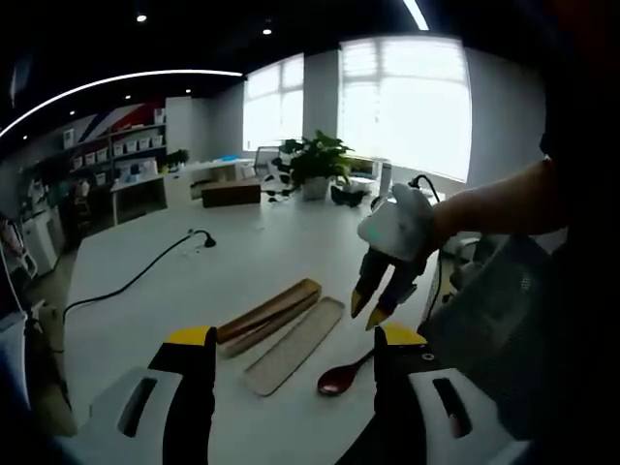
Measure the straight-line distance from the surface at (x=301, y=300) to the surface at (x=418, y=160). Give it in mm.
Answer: 2402 mm
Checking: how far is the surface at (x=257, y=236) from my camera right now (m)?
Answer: 0.669 m
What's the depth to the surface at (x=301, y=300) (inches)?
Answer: 15.2 in
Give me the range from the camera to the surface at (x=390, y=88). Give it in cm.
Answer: 192.5 cm
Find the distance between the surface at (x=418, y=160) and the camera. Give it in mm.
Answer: 2065 mm
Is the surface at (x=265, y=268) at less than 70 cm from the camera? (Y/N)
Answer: Y
